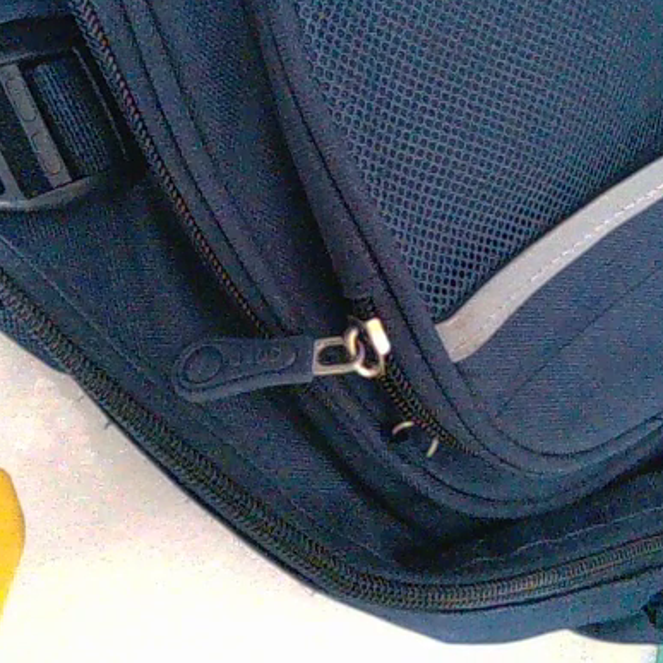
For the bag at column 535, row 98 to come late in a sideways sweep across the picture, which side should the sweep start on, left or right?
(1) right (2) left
2
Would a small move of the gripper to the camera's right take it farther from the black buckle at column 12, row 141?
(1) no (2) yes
2
